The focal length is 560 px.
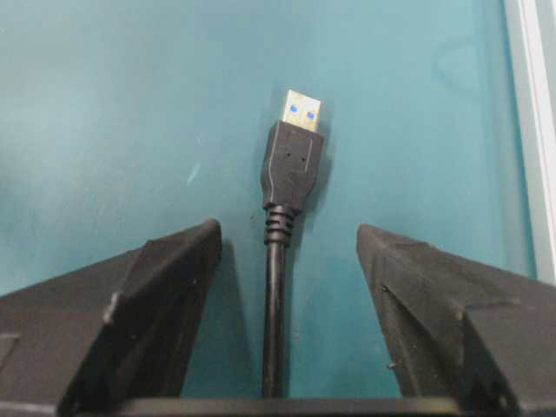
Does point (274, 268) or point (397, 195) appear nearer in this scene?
point (274, 268)

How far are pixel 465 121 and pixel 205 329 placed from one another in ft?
0.343

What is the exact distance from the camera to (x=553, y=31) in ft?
0.584

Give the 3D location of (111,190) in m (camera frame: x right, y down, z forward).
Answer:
(-0.043, -0.007, 0.150)

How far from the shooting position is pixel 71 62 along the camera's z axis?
0.529 ft

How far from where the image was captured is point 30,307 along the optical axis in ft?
0.268

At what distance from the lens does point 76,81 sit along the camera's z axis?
6.28 inches

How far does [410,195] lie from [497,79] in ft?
0.188

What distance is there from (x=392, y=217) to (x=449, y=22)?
7.8 cm

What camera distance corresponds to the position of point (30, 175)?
0.484 ft

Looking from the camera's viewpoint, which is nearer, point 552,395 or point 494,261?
point 552,395

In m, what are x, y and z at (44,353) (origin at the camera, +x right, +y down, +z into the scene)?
(-0.029, 0.017, 0.070)

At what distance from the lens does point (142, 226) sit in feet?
0.497

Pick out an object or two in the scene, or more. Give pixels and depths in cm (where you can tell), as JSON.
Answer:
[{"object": "wire", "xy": [291, 164]}, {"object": "bench", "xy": [130, 113], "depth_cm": 15.9}]

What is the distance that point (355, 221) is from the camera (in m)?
0.163

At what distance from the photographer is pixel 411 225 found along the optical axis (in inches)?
6.52

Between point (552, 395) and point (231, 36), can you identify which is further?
point (231, 36)

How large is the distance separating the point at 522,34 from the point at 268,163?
107mm
